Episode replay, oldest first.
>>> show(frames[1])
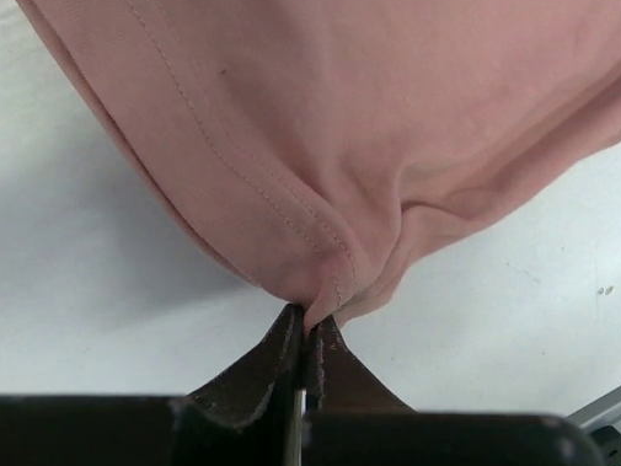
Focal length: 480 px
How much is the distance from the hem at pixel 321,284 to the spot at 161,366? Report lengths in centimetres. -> 7.0
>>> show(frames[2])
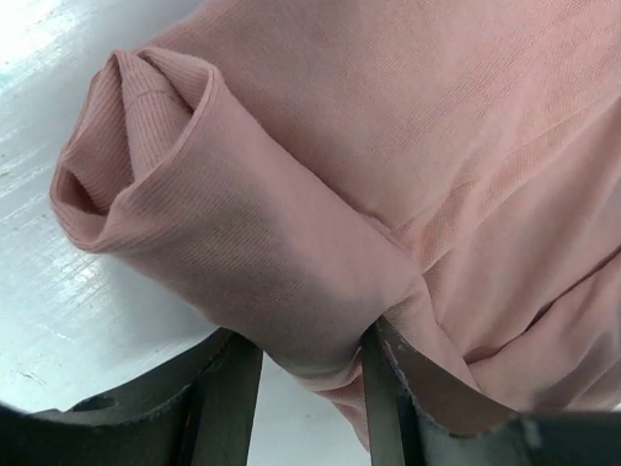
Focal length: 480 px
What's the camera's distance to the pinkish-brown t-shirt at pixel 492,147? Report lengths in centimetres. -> 14.3
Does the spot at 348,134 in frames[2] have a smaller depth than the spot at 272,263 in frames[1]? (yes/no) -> Yes.
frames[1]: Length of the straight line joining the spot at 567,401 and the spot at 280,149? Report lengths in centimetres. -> 22.4
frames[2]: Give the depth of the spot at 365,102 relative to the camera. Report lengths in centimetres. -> 12.7
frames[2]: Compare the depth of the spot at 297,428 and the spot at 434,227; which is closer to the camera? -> spot at 434,227
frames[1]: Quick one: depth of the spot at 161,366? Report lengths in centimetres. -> 17.2
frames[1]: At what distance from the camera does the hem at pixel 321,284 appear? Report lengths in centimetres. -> 14.7
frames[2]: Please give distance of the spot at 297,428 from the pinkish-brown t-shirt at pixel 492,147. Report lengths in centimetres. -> 12.4
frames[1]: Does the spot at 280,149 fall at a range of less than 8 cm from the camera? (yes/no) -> No.
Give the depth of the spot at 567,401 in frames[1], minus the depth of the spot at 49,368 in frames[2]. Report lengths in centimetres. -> 12.0
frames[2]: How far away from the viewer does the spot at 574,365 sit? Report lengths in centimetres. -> 18.9
